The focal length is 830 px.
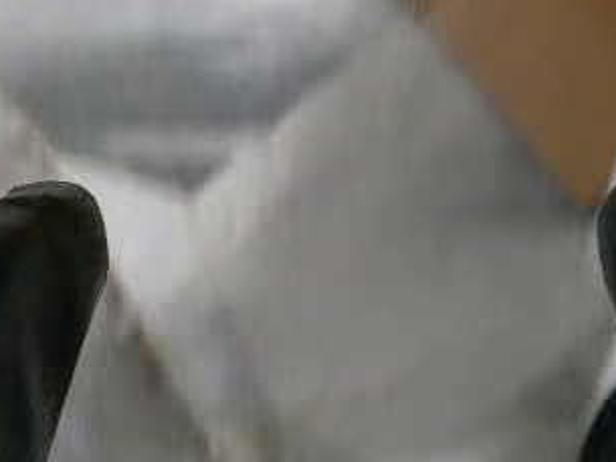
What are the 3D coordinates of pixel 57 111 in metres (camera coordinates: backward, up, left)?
(-0.772, 0.113, 0.238)

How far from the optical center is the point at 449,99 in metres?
0.70

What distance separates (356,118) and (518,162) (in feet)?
0.47

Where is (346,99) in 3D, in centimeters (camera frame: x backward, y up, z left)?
(-72.0, 11.6, -3.3)

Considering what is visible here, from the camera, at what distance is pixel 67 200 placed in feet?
0.33

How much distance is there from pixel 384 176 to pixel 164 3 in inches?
10.72

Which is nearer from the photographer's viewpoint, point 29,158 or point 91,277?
point 91,277

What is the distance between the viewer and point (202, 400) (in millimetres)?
704

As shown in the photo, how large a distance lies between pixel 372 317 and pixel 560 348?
0.15 metres

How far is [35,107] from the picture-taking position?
777 mm

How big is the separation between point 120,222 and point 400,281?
25.7cm

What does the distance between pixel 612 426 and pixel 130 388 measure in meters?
0.40

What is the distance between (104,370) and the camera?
0.72 metres

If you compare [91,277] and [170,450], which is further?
[170,450]

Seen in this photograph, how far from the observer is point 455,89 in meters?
0.70

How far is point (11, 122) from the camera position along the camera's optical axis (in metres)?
0.78

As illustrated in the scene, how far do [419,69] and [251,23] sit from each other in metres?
0.16

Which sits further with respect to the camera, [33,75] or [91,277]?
[33,75]

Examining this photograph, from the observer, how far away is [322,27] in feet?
2.40

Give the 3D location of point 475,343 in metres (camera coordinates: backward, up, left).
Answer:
(-0.671, -0.091, -0.135)

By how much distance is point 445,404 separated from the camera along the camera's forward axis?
2.195ft
